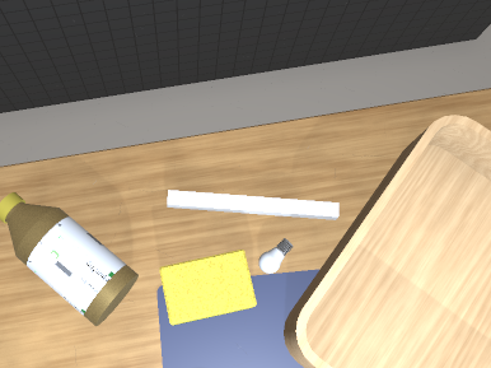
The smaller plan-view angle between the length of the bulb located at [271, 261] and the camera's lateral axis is 46°.
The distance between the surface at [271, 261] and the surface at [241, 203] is 6.8 centimeters.
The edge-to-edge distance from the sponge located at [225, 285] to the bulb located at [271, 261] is 1.4 centimeters.
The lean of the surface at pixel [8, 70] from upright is 0°.
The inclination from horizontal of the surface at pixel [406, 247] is 0°.
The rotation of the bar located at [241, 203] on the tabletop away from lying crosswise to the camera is 3°.
